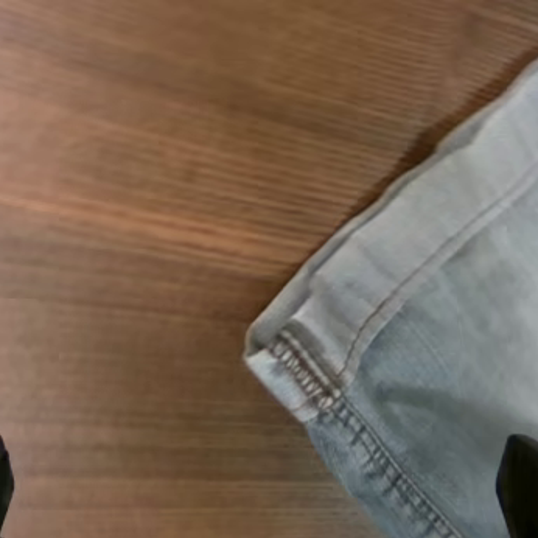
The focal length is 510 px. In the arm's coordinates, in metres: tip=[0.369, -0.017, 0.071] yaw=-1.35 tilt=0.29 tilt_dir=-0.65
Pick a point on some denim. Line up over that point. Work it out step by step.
Denim: at (526, 302)
Going straight down, the gripper lands at: (203, 316)
Gap right in the picture: about 0.128 m
Gap up in the picture: about -0.003 m
Picture right, in the arm's axes = (cos(yaw), sin(yaw)) = (cos(-1.35), sin(-1.35)) = (0.219, -0.976)
Picture up, in the arm's axes = (-sin(yaw), cos(yaw)) = (0.976, 0.219)
Move = gap right * picture right + gap up * picture up = 0.128 * (0.219, -0.976) + (-0.003) * (0.976, 0.219) = (0.025, -0.126) m
Goal = tip + move = (0.369, -0.017) + (0.025, -0.126) = (0.394, -0.143) m
Length of the move = sqrt(0.025^2 + (-0.126)^2) = 0.128 m
Already lined up (within 0.02 m)? 0.128 >= 0.02, so no
